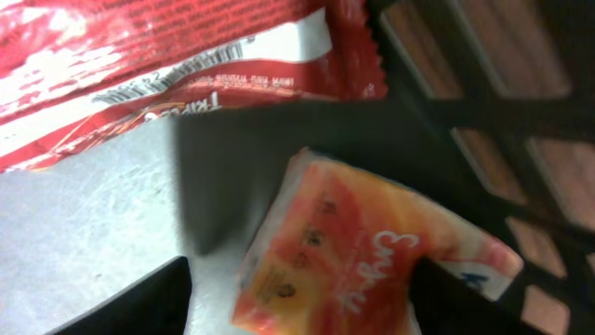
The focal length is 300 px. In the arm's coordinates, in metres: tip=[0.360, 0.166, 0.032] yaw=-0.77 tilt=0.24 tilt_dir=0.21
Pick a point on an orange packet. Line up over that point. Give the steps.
Orange packet: at (362, 243)
Where the gripper would land: (296, 274)
Gap right in the image ≈ 0.017 m
Gap up in the image ≈ 0.016 m
Image right, in the arm's axes = (cos(yaw), sin(yaw)) = (cos(-0.77), sin(-0.77)) = (0.718, -0.696)
Image up, in the arm's axes = (-sin(yaw), cos(yaw)) = (0.696, 0.718)
Move = gap right × image right + gap up × image up = 0.017 × (0.718, -0.696) + 0.016 × (0.696, 0.718) = (0.023, 0.000) m
Goal = tip + move = (0.360, 0.166) + (0.023, 0.000) = (0.383, 0.166) m
Distance to move = √(0.023² + 0.000²) = 0.023 m
Already lined up (within 0.02 m)? 0.023 ≥ 0.02, so no
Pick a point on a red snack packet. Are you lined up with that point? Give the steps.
Red snack packet: at (167, 56)
Where the gripper would land: (296, 274)
Gap right in the image ≈ -0.031 m
Gap up in the image ≈ 0.063 m
Image right, in the arm's axes = (cos(yaw), sin(yaw)) = (cos(-0.77), sin(-0.77)) = (0.718, -0.696)
Image up, in the arm's axes = (-sin(yaw), cos(yaw)) = (0.696, 0.718)
Move = gap right × image right + gap up × image up = -0.031 × (0.718, -0.696) + 0.063 × (0.696, 0.718) = (0.022, 0.067) m
Goal = tip + move = (0.360, 0.166) + (0.022, 0.067) = (0.382, 0.233) m
Distance to move = √(0.022² + 0.067²) = 0.071 m
Lined up (within 0.02 m)? 0.071 ≥ 0.02, so no
